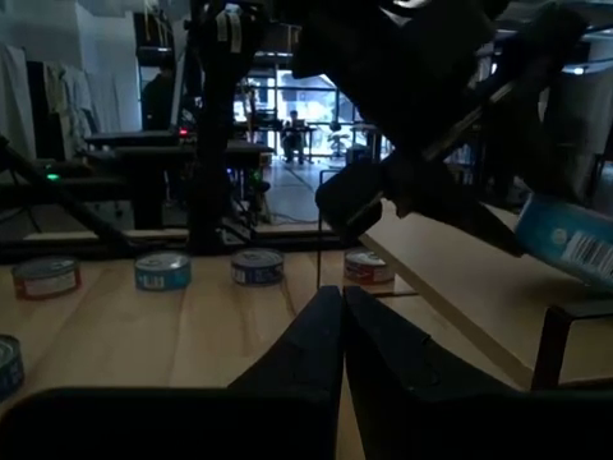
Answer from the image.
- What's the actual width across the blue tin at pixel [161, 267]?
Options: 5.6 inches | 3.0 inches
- 3.0 inches
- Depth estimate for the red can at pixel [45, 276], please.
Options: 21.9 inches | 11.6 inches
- 21.9 inches
